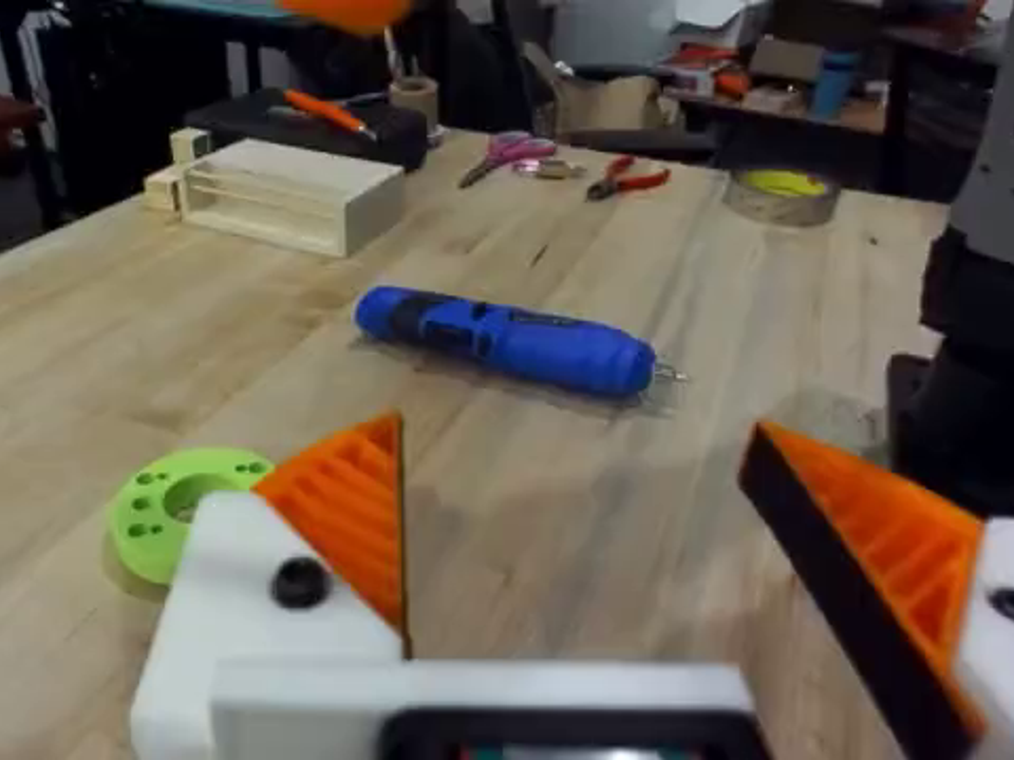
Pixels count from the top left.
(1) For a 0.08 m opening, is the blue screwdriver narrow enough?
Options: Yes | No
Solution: Yes
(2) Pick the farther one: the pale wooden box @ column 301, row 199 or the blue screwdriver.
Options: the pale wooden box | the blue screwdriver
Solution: the pale wooden box
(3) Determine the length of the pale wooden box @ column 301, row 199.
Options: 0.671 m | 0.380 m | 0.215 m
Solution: 0.215 m
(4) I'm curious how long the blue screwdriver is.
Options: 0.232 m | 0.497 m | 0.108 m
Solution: 0.232 m
